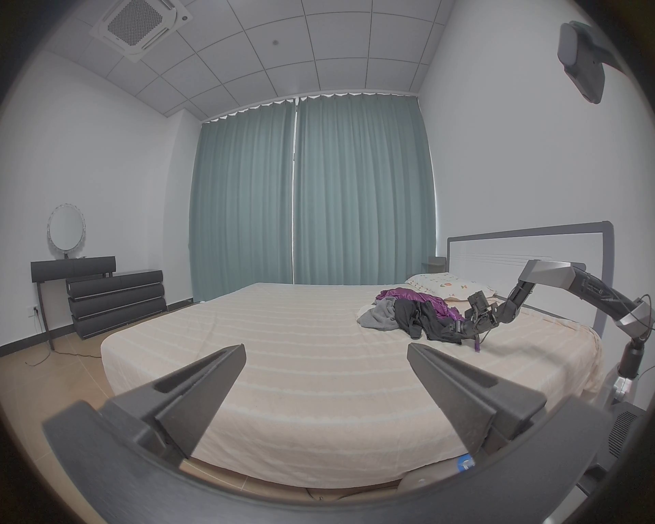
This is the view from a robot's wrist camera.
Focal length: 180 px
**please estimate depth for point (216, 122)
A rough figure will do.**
Point (216, 122) sits about 206 centimetres away.

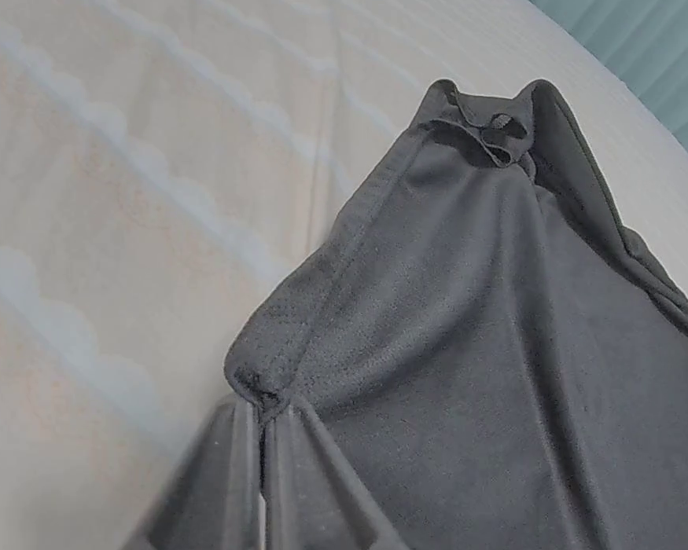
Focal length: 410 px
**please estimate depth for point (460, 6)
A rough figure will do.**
Point (460, 6) sits about 54 centimetres away.

